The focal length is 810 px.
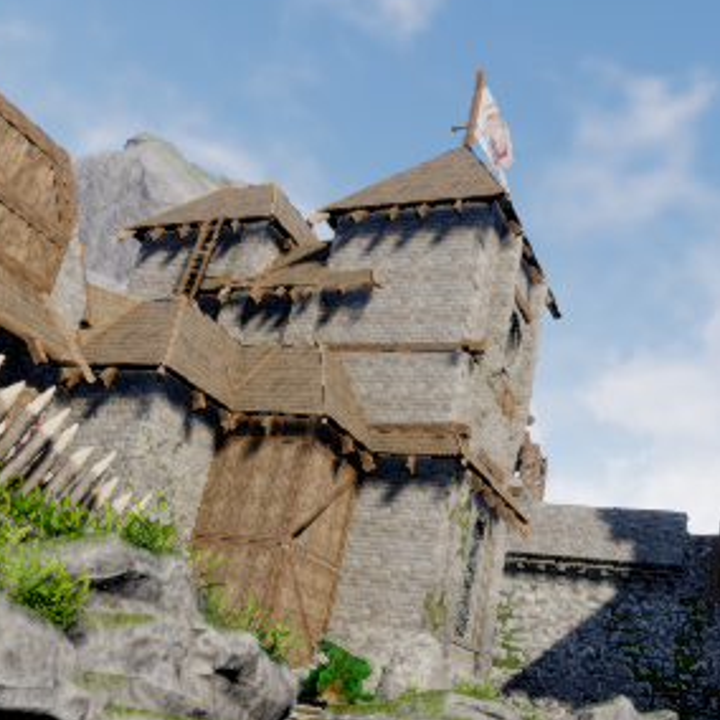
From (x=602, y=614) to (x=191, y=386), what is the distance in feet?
75.4

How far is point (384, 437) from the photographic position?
81.9 ft

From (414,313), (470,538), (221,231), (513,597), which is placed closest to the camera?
(470,538)

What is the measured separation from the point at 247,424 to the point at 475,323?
782 cm

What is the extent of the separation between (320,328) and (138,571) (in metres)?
18.8

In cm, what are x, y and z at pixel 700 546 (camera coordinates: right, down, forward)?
(1550, 847, 3456)

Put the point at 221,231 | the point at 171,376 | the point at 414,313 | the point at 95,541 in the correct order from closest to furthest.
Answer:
1. the point at 95,541
2. the point at 171,376
3. the point at 414,313
4. the point at 221,231

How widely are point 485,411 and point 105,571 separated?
17.2m

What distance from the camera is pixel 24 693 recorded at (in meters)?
7.57

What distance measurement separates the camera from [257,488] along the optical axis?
73.5 feet

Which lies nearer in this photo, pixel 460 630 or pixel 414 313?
pixel 460 630

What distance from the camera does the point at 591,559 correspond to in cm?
3600

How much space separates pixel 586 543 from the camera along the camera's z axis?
36.5m

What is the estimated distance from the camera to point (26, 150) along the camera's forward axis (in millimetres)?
18693

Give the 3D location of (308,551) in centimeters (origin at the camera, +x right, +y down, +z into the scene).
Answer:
(-133, 529, 2197)

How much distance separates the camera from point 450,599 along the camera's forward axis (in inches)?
893

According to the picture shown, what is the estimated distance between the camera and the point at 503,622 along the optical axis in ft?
121

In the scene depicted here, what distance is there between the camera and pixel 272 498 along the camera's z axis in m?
22.0

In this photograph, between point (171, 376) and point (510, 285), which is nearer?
point (171, 376)

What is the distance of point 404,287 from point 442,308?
1.72 m

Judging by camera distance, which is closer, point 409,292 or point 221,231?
point 409,292

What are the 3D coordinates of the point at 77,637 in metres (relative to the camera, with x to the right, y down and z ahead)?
(-3.02, 3.05, 8.92)

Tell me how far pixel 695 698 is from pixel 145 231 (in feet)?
97.7
